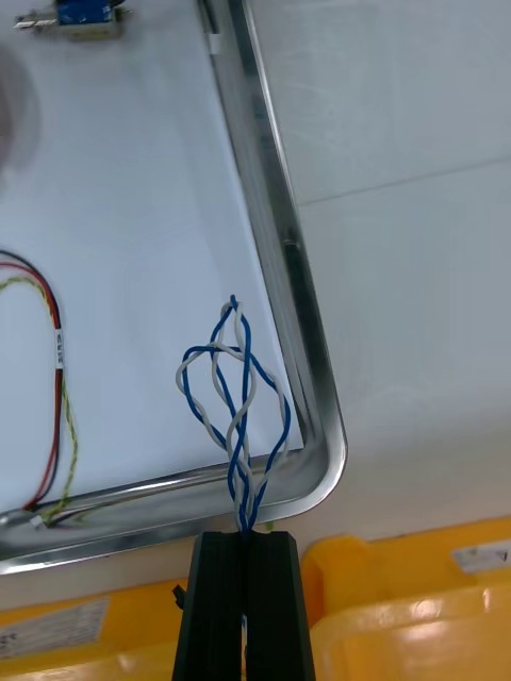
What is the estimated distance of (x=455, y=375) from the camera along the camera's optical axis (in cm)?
25.0

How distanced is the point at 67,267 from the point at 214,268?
0.276ft

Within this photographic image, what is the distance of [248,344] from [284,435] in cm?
5.9

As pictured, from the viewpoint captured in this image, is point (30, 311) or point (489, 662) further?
point (489, 662)

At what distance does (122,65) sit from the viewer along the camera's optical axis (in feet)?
0.723

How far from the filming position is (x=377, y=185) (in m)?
0.231

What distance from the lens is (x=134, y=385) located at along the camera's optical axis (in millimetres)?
252

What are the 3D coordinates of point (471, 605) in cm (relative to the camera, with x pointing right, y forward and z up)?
(10.9, 20.2, -12.9)

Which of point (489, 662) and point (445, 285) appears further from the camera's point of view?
point (489, 662)

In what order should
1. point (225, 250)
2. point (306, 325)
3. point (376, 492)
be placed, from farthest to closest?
1. point (376, 492)
2. point (225, 250)
3. point (306, 325)

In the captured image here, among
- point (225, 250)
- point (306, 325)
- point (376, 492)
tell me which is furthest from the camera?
point (376, 492)

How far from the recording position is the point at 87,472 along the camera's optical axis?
0.862 feet

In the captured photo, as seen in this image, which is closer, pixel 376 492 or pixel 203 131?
pixel 203 131

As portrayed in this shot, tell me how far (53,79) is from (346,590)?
0.319 m

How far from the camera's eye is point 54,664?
21.6 cm

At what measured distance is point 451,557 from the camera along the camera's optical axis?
239mm

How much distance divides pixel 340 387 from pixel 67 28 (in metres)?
0.241

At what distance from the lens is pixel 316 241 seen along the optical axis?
23.7 centimetres

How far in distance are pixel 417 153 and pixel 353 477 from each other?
0.193 m

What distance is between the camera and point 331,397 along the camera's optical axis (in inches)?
8.60

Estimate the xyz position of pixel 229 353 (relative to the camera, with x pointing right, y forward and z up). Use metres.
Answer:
(-0.010, 0.245, -0.008)

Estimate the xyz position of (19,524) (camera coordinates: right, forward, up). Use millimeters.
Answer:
(-143, 262, -116)

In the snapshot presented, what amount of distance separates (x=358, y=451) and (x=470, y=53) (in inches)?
9.02
